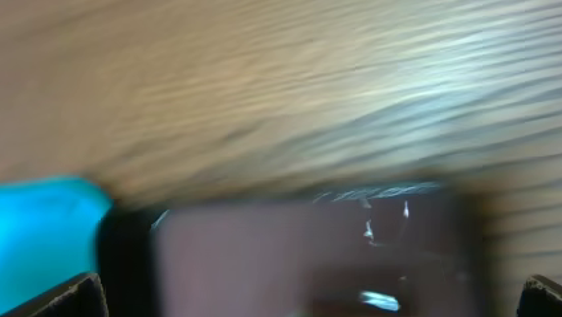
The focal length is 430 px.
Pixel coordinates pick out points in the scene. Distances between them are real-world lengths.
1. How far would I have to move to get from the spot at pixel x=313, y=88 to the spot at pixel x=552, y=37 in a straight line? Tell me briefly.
10.8 cm
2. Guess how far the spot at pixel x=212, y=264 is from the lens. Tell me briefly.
Estimated at 23.8 cm.
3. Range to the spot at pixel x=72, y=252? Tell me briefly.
About 28.3 cm from the camera.
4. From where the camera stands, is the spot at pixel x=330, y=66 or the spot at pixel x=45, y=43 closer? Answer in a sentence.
That's the spot at pixel x=330, y=66.
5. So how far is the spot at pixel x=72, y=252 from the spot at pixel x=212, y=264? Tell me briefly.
Straight line: 10.5 cm.
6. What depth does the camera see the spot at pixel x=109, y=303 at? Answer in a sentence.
I'd say 22.4 cm.
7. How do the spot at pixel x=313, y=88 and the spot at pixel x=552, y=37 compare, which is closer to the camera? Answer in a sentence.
The spot at pixel x=552, y=37 sits closer.
